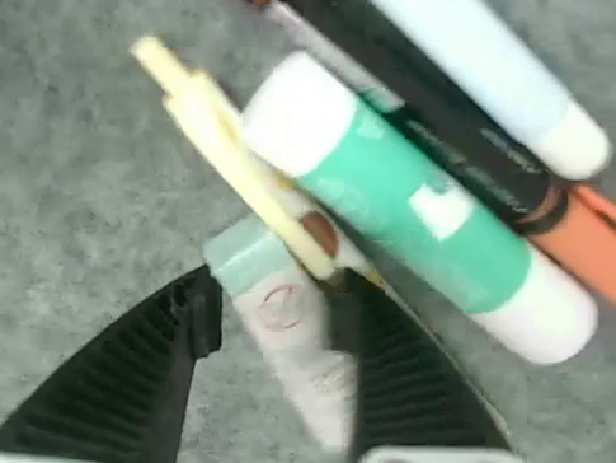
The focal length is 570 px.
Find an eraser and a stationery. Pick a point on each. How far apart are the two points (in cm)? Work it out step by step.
Eraser: pixel (287, 332), depth ≈ 11.8 cm
Stationery: pixel (403, 196), depth ≈ 9.6 cm
Difference across the image ≈ 3.4 cm
Depth difference = 11.8 - 9.6 = 2.2 cm
Straight-line distance = sqrt(difference across the image^2 + depth difference^2) = sqrt(3.4^2 + 2.2^2) = 4.0 cm
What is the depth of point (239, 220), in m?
0.124
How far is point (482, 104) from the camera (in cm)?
9.8
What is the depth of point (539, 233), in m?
0.104
